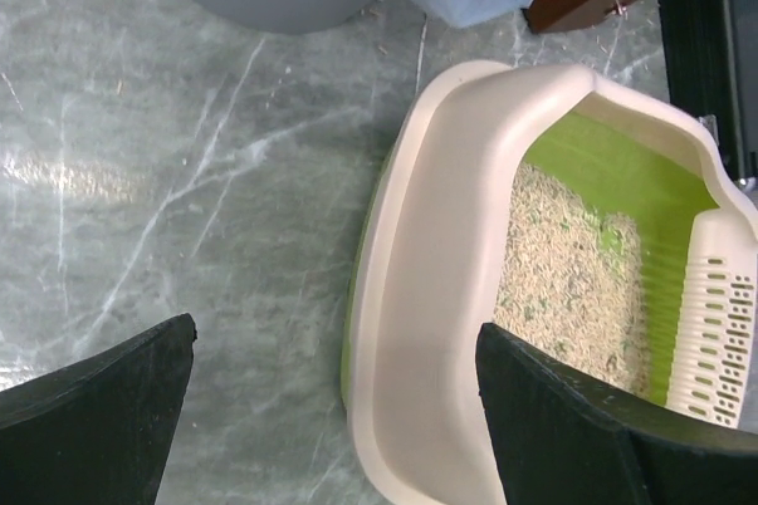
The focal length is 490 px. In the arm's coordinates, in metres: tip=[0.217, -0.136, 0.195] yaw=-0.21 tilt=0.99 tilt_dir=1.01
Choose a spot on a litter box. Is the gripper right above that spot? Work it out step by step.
Litter box: pixel (639, 158)
Spot straight below the gripper: (213, 304)
Error right in the picture ~ 0.306 m
Error up in the picture ~ 0.113 m
Picture right, in the arm's axes = (cos(yaw), sin(yaw)) = (cos(-0.21), sin(-0.21)) = (0.978, -0.208)
Picture up, in the arm's axes = (-sin(yaw), cos(yaw)) = (0.208, 0.978)
Move = error right * picture right + error up * picture up = 0.306 * (0.978, -0.208) + 0.113 * (0.208, 0.978) = (0.323, 0.047) m
New position = tip + move = (0.217, -0.136) + (0.323, 0.047) = (0.540, -0.089) m
Length of the move = sqrt(0.323**2 + 0.047**2) = 0.326 m
Lined up (within 0.02 m)? 0.326 >= 0.02, so no
